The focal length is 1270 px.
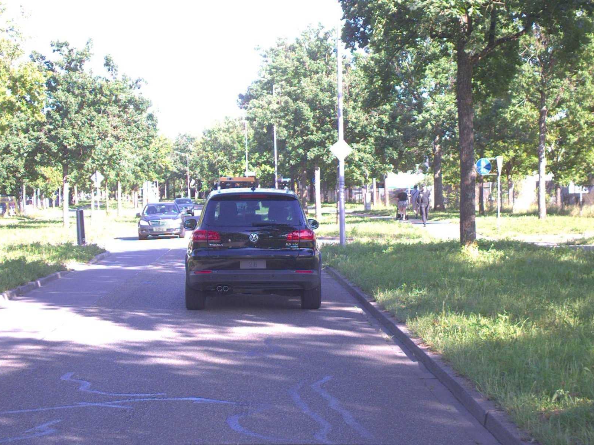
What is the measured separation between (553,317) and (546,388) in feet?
13.6

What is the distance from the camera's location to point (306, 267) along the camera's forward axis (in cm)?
1621

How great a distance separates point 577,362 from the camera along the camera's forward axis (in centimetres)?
977

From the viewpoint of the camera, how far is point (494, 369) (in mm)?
9859

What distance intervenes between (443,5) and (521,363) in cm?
1171

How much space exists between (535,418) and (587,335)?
3.45 m

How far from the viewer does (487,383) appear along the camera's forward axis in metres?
9.43

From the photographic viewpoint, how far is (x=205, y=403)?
9484 millimetres

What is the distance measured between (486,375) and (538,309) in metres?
4.64

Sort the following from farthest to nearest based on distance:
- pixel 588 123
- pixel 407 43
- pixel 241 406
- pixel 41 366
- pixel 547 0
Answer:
pixel 588 123
pixel 407 43
pixel 547 0
pixel 41 366
pixel 241 406

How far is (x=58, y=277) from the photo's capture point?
24.1m

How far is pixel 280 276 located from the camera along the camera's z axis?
16071mm

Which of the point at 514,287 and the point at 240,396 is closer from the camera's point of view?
the point at 240,396

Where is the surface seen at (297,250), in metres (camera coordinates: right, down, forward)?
(0.01, 0.36, 16.19)

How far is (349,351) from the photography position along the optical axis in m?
12.7

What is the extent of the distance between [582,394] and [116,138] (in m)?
53.5

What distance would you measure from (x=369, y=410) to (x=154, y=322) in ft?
22.2

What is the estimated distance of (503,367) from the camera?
32.5 feet

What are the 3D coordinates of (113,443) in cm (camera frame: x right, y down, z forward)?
(-115, 138, 797)

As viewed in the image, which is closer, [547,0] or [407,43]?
[547,0]

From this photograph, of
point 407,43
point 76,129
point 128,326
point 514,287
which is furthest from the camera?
point 76,129

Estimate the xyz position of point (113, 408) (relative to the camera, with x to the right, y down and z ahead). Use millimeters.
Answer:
(-1345, 1354, 9321)

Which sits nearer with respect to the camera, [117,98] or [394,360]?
[394,360]
